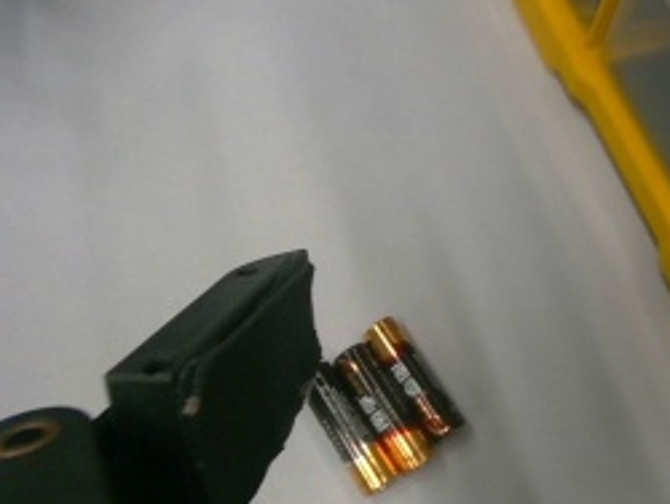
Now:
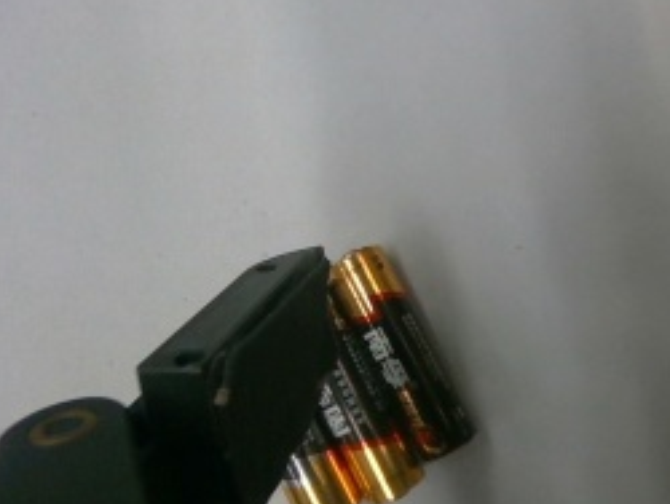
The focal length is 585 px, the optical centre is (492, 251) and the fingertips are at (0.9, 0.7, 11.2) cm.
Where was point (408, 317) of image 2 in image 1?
[415, 355]
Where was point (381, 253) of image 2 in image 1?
[395, 320]
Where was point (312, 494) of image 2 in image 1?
[367, 467]
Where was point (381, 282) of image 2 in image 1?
[397, 336]
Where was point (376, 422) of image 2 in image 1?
[402, 419]
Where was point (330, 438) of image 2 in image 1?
[375, 432]
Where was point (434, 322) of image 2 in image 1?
[432, 357]
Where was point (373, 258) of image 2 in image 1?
[391, 323]
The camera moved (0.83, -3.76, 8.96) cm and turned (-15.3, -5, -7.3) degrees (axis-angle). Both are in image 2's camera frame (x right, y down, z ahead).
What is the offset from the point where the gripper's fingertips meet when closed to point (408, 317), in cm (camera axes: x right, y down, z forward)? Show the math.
In image 1: (415, 355)
Lens distortion: small
Without the rotation = (415, 355) rotated by (15.3, 5, 7.3) degrees = (465, 190)
Disparity in y = 190 − 317 = -127 px
Pixels from centre = 190 − 251 = -61 px
Depth = (focal length × move down − pixels from centre × move ahead) ÷ disparity = (585 × (-3.76) − (-61) × 8.96) ÷ (-127) = (-2199.6 − (-546.56)) ÷ (-127) = -1653.04 ÷ (-127) = 13.0 cm
Right of the camera = (x − centre x) × depth ÷ focal length = (408 − 492) × 13.0 ÷ 585 = -1.9 cm
Down from the camera = (y − centre y) × depth ÷ focal length = (317 − 251) × 13.0 ÷ 585 = 1.5 cm
Offset = (right, down, depth) − fingertips = (-1.9, 1.5, 13.0) − (0.9, 0.7, 11.2) = (-2.8, 0.8, 1.8) cm
Would closing now pinch that exact spot? maybe
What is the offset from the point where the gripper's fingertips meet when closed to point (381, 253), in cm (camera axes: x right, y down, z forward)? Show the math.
In image 1: (395, 320)
Lens distortion: small
Without the rotation = (395, 320) rotated by (15.3, 5, 7.3) degrees = (449, 154)
Disparity in y = 154 − 253 = -99 px
Pixels from centre = 154 − 251 = -97 px
Depth = (focal length × move down − pixels from centre × move ahead) ÷ disparity = (585 × (-3.76) − (-97) × 8.96) ÷ (-99) = (-2199.6 − (-869.12)) ÷ (-99) = -1330.48 ÷ (-99) = 13.4 cm
Right of the camera = (x − centre x) × depth ÷ focal length = (381 − 492) × 13.4 ÷ 585 = -2.5 cm
Down from the camera = (y − centre y) × depth ÷ focal length = (253 − 251) × 13.4 ÷ 585 = 0.0 cm
Offset = (right, down, depth) − fingertips = (-2.5, 0.0, 13.4) − (0.9, 0.7, 11.2) = (-3.4, -0.7, 2.2) cm
Would closing now pinch that exact spot? no
